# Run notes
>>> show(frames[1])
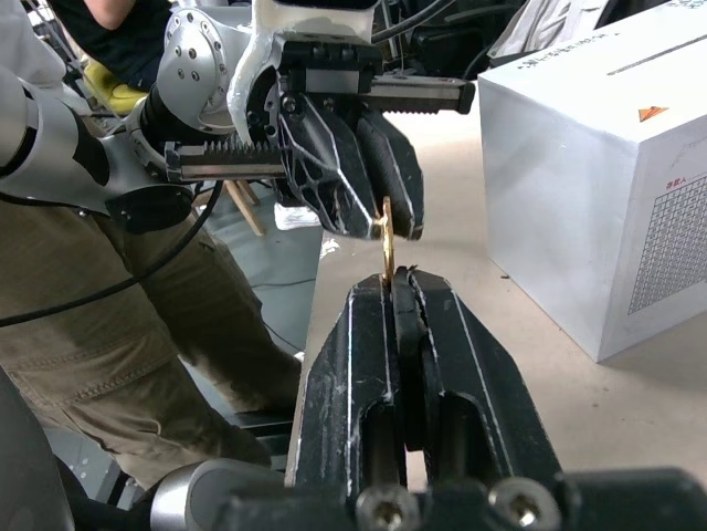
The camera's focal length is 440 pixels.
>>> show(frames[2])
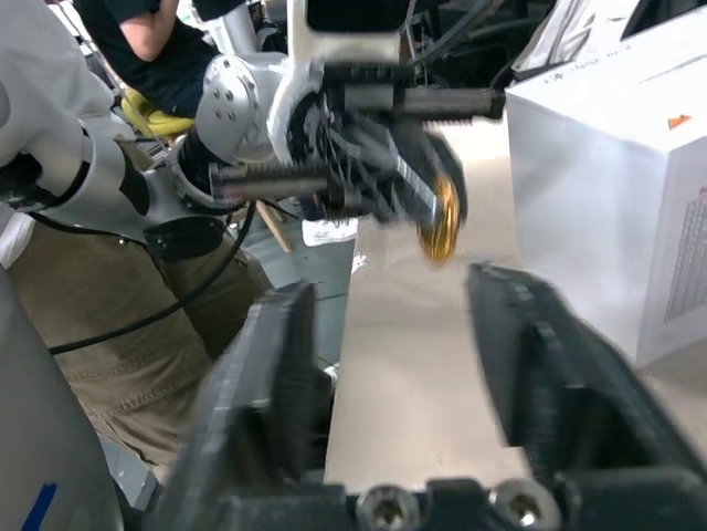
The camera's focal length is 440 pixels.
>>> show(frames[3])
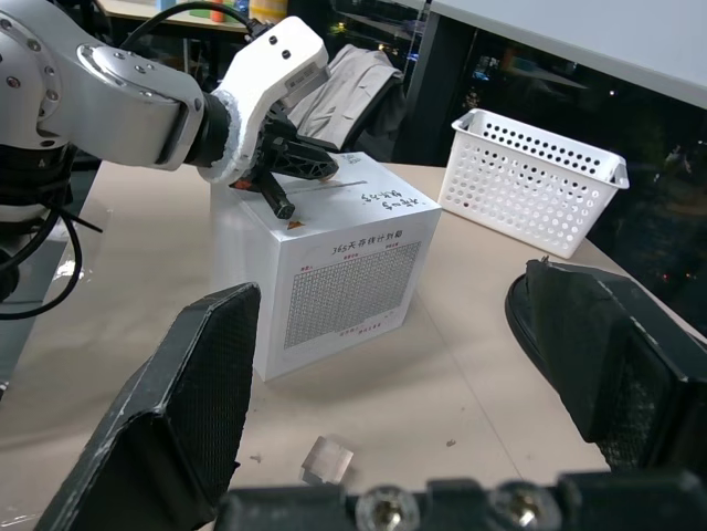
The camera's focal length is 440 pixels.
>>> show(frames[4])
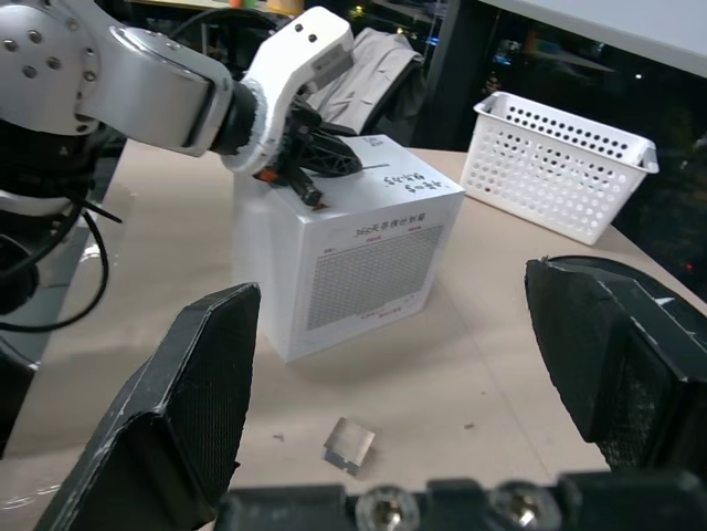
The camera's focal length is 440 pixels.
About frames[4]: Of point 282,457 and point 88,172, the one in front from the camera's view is point 88,172.
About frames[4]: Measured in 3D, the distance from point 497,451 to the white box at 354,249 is 19.6 cm.
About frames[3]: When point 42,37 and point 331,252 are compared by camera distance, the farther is point 331,252.
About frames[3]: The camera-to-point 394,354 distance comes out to 42.3 cm.
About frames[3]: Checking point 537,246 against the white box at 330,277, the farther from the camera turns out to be point 537,246.
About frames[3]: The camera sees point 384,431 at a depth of 35.0 cm.
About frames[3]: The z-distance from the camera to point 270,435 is 32.6 cm.
